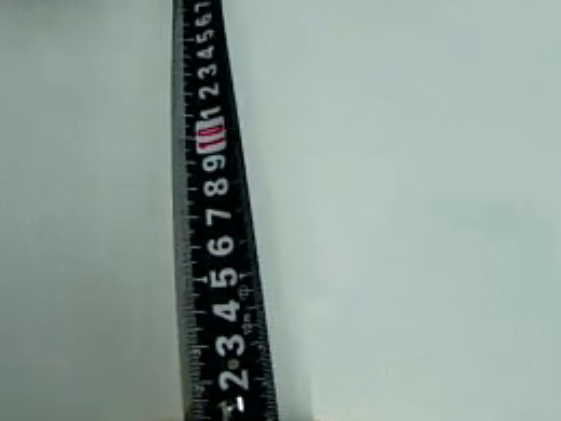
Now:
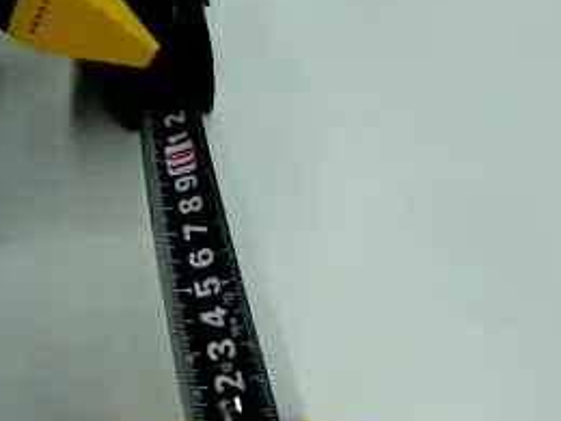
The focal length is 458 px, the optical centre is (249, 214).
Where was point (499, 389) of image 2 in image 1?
[426, 133]
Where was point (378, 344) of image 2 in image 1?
[328, 80]
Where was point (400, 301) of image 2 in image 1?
[349, 58]
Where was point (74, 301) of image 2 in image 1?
[99, 36]
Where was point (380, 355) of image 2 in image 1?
[329, 87]
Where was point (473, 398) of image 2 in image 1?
[403, 133]
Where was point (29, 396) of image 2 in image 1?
[45, 97]
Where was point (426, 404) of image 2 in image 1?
[362, 127]
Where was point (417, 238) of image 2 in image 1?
[369, 26]
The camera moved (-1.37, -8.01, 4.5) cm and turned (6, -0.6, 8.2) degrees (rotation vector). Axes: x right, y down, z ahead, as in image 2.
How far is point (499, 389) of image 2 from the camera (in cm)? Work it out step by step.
Match in image 1: (426, 133)
Lens distortion: too large to triangulate
Depth by eye ≈ 12.4 cm
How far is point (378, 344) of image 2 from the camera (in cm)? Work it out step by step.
Match in image 1: (328, 80)
Lens distortion: too large to triangulate
Depth by eye ≈ 13.6 cm
